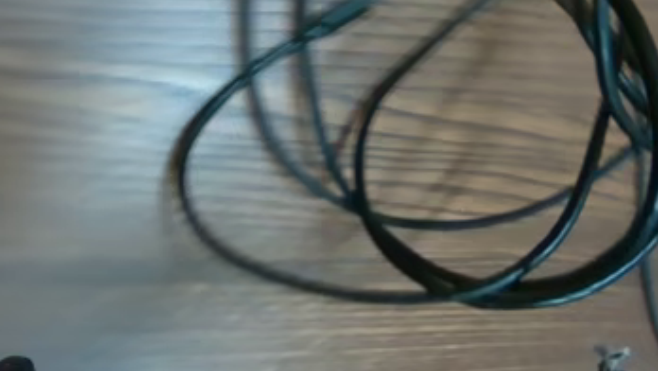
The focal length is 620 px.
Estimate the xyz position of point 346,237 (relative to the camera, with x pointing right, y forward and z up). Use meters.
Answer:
(0.008, 0.270, -0.023)

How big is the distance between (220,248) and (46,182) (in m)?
0.070

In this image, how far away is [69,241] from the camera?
226mm

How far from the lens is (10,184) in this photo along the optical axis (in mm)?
216

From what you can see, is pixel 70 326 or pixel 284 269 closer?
pixel 70 326

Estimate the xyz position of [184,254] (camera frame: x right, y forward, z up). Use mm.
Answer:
(-57, 243, -27)

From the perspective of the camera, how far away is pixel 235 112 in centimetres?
24.4

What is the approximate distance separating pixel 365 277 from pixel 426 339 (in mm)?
47

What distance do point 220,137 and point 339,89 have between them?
2.16 inches

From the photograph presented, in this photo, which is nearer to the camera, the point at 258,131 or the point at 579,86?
the point at 258,131

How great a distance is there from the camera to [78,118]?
0.222 m

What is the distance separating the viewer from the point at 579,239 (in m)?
0.323

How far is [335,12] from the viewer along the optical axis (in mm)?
255

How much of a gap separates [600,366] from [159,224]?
0.829ft

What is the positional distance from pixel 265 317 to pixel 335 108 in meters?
0.093

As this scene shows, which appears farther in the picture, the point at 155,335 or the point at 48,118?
the point at 155,335

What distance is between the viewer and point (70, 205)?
0.224 m

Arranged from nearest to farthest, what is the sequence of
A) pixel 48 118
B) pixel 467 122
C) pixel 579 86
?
pixel 48 118 → pixel 467 122 → pixel 579 86

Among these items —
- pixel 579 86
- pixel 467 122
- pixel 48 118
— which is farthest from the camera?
pixel 579 86

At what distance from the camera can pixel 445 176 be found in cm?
28.6

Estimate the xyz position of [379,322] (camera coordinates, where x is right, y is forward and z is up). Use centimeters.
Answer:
(2.3, 28.2, -6.3)

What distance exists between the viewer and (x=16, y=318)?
0.728 ft

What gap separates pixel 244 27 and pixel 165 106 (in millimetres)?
44
